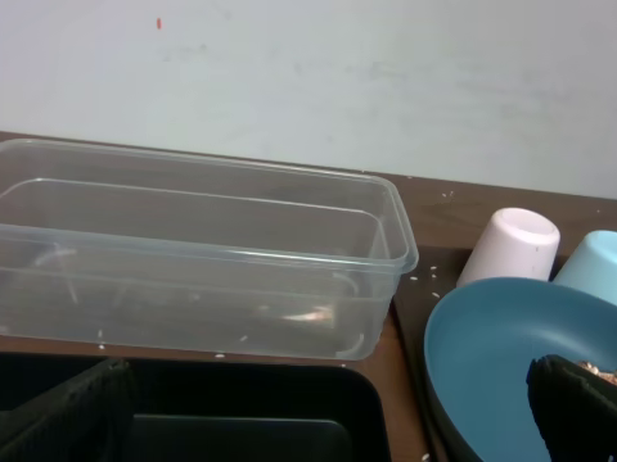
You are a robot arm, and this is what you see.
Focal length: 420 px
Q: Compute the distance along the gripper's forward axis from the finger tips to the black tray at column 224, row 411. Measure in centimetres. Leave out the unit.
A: 11.0
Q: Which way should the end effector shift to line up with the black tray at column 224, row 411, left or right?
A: left
